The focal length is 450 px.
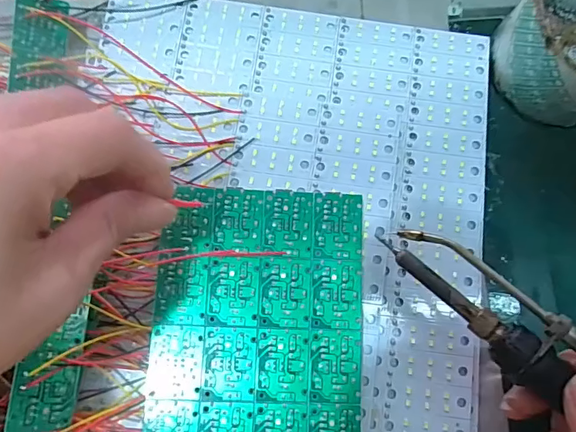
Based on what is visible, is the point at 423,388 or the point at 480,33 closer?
the point at 423,388

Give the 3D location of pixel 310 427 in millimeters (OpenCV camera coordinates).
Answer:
(11, 101, 209)

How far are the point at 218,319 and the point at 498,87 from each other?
0.212 m

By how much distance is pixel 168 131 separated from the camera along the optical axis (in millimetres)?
256

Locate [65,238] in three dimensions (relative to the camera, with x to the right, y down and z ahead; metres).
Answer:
(-0.070, 0.007, 0.141)

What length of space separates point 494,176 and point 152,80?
20.5cm

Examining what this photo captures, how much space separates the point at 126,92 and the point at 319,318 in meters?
0.167

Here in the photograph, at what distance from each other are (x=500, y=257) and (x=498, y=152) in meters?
0.063

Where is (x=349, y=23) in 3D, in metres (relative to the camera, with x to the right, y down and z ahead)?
(0.037, -0.116, 0.279)

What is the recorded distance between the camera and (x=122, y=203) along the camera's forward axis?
16.3 cm

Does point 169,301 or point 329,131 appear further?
point 329,131

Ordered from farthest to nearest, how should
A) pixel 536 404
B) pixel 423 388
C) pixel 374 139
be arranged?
pixel 374 139 > pixel 423 388 > pixel 536 404

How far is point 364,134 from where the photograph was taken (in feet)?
0.847

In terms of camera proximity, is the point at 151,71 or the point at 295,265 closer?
the point at 295,265

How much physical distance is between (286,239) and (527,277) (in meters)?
0.139

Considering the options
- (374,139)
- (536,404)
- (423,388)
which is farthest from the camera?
(374,139)

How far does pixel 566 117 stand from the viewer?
25.7cm

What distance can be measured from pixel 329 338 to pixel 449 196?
106 millimetres

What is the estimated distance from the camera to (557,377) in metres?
0.173

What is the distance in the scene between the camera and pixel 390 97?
0.266 meters

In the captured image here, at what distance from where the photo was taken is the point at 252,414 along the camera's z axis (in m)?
0.209

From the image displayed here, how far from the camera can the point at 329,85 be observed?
0.268m

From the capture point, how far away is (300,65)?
0.271 meters
